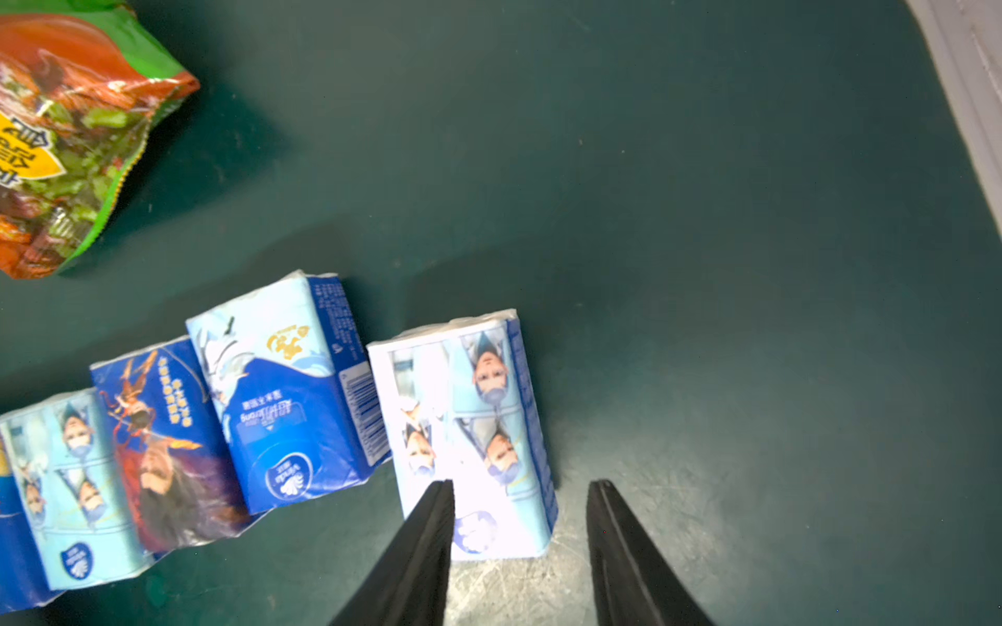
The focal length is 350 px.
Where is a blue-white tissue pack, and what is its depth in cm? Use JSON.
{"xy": [279, 350], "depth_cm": 12.6}
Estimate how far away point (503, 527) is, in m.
0.12
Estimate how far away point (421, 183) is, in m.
0.15
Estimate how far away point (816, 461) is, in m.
0.13
